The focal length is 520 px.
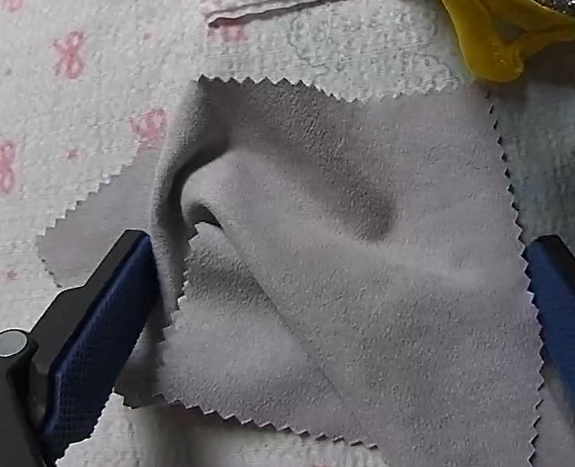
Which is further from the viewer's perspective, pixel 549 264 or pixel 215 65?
pixel 215 65

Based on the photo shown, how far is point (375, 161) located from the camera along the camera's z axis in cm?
11.8

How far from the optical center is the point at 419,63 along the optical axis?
12.1cm

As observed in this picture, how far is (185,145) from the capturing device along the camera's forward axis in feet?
0.368

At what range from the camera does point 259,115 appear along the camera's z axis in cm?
11.5

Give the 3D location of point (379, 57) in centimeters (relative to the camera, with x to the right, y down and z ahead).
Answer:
(2.3, -4.4, 12.2)

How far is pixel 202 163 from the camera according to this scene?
0.114 metres

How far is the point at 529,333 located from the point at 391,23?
84 millimetres

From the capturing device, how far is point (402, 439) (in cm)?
10.4

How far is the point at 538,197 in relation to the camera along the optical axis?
11.2 cm

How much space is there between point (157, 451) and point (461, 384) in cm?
7.0

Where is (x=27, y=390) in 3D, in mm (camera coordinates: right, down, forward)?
(-43, 28, 76)

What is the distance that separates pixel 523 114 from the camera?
116mm

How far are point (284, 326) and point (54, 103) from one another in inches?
3.42

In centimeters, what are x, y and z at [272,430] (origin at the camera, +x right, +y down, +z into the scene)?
(-0.4, 4.5, 11.1)

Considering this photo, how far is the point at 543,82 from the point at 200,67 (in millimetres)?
89

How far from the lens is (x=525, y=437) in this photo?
101 millimetres

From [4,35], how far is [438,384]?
0.156 m

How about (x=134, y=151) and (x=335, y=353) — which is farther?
(x=134, y=151)

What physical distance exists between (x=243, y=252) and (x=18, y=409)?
0.056 m
